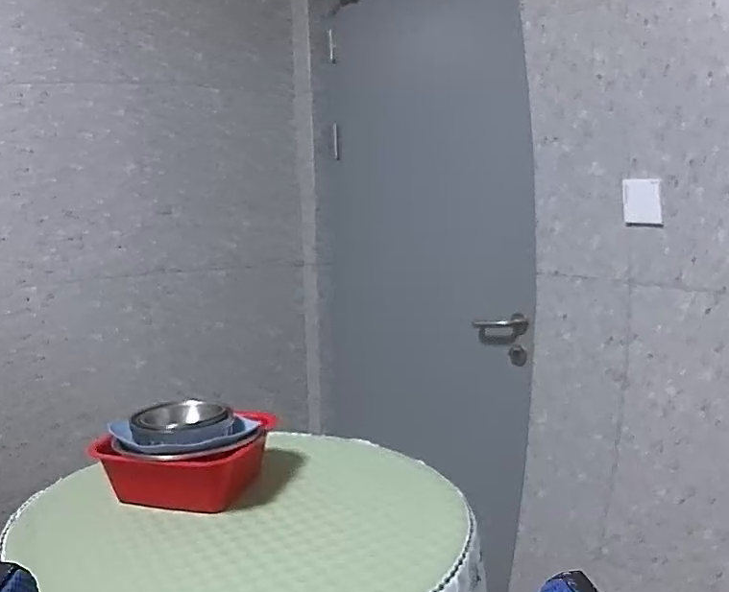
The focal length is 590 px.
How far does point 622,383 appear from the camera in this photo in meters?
1.197

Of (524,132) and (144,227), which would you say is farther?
(144,227)

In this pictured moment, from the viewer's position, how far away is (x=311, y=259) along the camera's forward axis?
7.083 feet

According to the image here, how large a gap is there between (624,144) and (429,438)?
3.368 feet

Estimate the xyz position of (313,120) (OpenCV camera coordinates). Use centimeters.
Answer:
(-16.9, -64.1, 207.5)

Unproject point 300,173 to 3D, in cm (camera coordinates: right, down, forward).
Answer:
(-22.5, -45.3, 212.5)

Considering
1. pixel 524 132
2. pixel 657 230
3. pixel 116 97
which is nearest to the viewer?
pixel 657 230

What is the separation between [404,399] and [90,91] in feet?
4.598

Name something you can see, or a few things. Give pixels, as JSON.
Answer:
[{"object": "red basin", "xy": [183, 474]}, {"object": "desk", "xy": [236, 565]}]

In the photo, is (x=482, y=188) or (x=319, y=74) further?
(x=319, y=74)

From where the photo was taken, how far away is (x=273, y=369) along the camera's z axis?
2.130 m

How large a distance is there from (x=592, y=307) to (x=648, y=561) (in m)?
0.585

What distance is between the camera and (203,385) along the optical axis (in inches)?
77.74

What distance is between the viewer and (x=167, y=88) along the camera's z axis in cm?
181.1

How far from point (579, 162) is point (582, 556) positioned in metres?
0.921

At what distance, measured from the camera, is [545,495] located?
1.369 meters

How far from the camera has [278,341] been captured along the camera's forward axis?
2.132 m

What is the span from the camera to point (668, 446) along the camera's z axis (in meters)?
1.099
